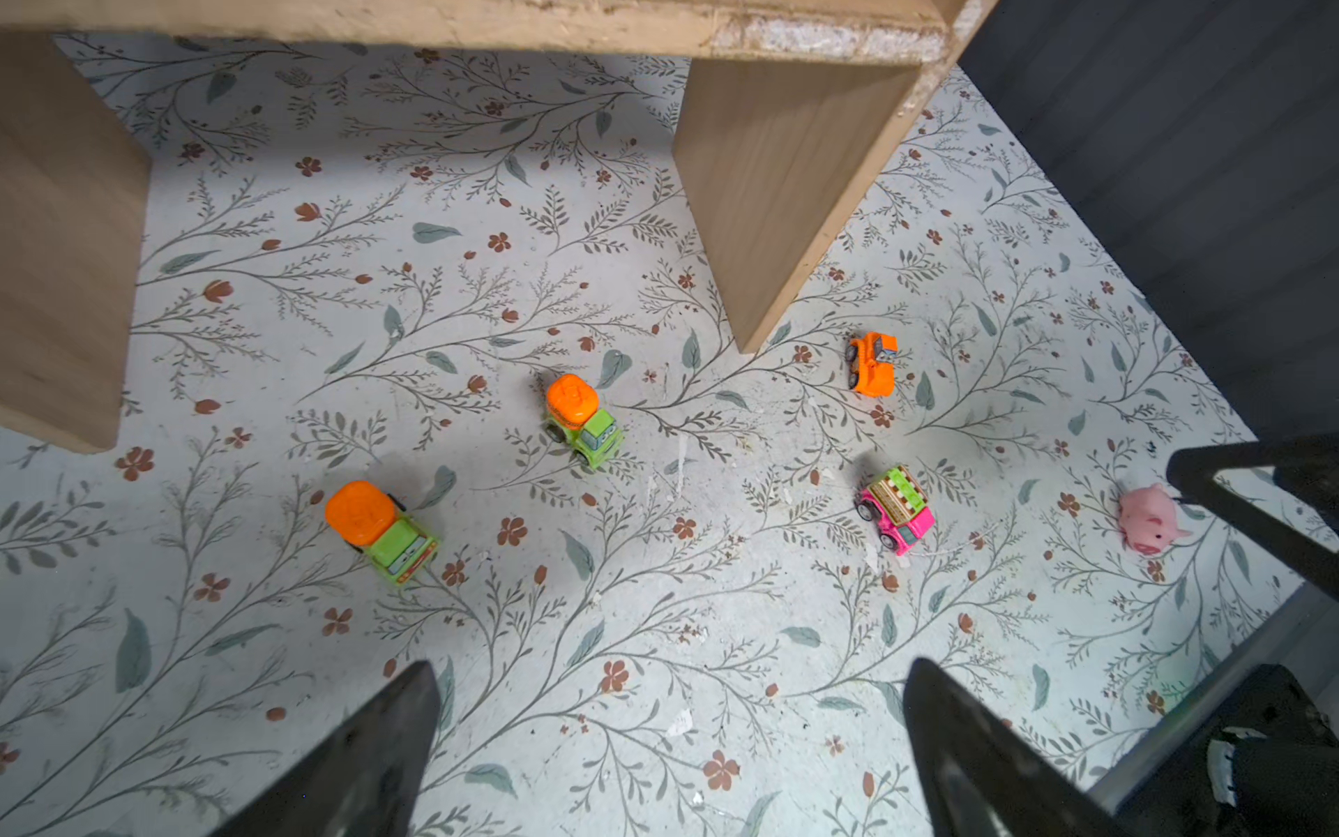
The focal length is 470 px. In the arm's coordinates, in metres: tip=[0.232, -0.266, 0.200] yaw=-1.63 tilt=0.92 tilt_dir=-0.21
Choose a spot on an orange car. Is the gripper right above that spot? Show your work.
Orange car: pixel (872, 353)
Where the gripper would land: (598, 671)
Gap right in the image: about 0.191 m
Gap up in the image: about 0.199 m
Image right, in the arm's axes = (cos(yaw), sin(yaw)) = (cos(-1.63), sin(-1.63)) = (-0.059, -0.998)
Image up, in the arm's axes = (-sin(yaw), cos(yaw)) = (0.998, -0.059)
Move = gap right * image right + gap up * image up = 0.191 * (-0.059, -0.998) + 0.199 * (0.998, -0.059) = (0.187, -0.202) m
Target = tip + move = (0.232, -0.266) + (0.187, -0.202) = (0.419, -0.468) m
Distance to move = sqrt(0.187^2 + (-0.202)^2) = 0.275 m
Lined up (within 0.02 m)? 0.275 >= 0.02, so no
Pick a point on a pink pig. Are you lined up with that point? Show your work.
Pink pig: pixel (1151, 530)
Where the gripper would land: (598, 671)
Gap right in the image: about 0.404 m
Gap up in the image: about 0.084 m
Image right, in the arm's axes = (cos(yaw), sin(yaw)) = (cos(-1.63), sin(-1.63)) = (-0.059, -0.998)
Image up, in the arm's axes = (-sin(yaw), cos(yaw)) = (0.998, -0.059)
Move = gap right * image right + gap up * image up = 0.404 * (-0.059, -0.998) + 0.084 * (0.998, -0.059) = (0.060, -0.408) m
Target = tip + move = (0.232, -0.266) + (0.060, -0.408) = (0.292, -0.674) m
Distance to move = sqrt(0.060^2 + (-0.408)^2) = 0.412 m
Lined up (within 0.02 m)? 0.412 >= 0.02, so no
